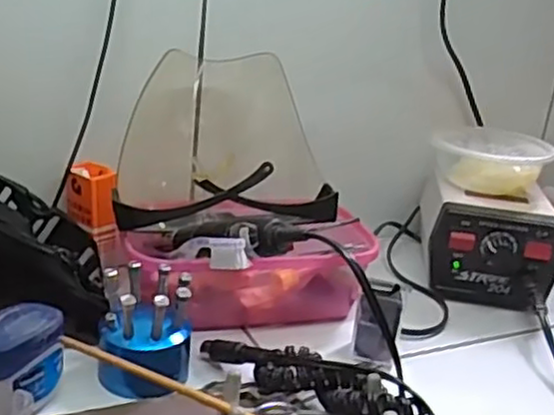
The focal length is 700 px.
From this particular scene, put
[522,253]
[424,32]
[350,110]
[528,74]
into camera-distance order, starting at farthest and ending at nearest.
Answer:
[528,74] → [350,110] → [424,32] → [522,253]

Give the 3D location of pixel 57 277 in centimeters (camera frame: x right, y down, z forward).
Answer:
(-14.2, 4.6, 45.0)

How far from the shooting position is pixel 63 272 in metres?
0.45

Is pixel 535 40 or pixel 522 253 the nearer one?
pixel 522 253

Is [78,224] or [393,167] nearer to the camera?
[78,224]

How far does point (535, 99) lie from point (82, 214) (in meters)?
0.51

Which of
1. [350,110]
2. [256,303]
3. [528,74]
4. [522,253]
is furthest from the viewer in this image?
[528,74]

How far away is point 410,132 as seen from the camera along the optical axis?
2.240 ft

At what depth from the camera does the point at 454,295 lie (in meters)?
0.60

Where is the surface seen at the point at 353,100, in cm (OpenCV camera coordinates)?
(7.6, -10.7, 70.2)

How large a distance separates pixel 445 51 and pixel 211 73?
0.745 ft

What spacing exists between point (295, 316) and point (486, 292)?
167mm

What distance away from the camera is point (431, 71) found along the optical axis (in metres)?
0.66

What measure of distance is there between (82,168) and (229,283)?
0.15m

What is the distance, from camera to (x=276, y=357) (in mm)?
452

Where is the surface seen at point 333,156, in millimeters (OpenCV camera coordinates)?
(58, -53, 727)

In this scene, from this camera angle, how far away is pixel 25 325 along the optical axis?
0.40 metres

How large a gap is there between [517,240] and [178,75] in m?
0.30

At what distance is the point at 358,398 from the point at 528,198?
0.31 meters

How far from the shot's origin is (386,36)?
66.4cm

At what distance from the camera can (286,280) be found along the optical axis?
20.34 inches

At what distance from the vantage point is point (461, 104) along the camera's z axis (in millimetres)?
704

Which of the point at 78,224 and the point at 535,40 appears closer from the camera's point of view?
the point at 78,224
